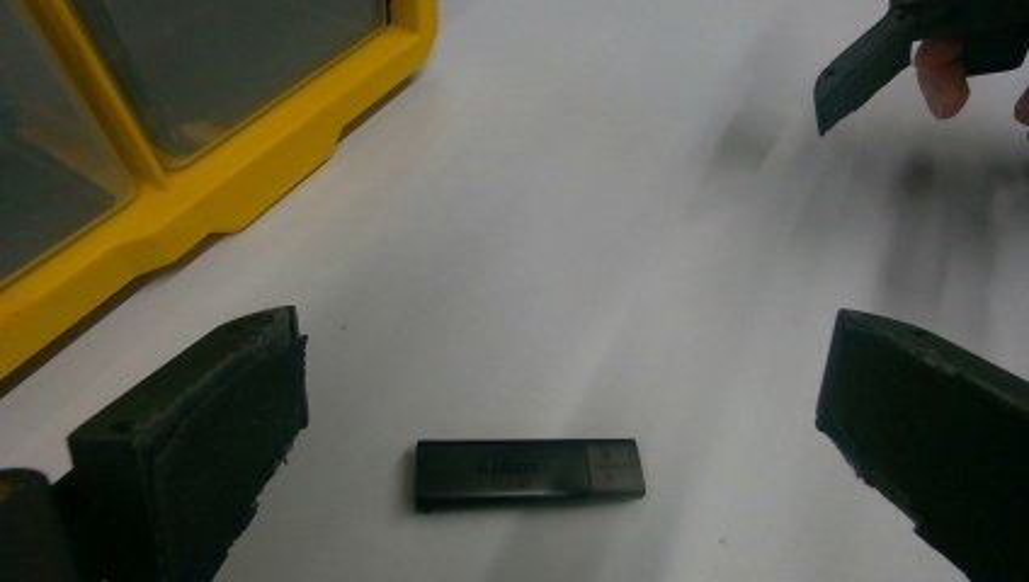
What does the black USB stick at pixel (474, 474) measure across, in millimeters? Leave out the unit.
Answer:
16
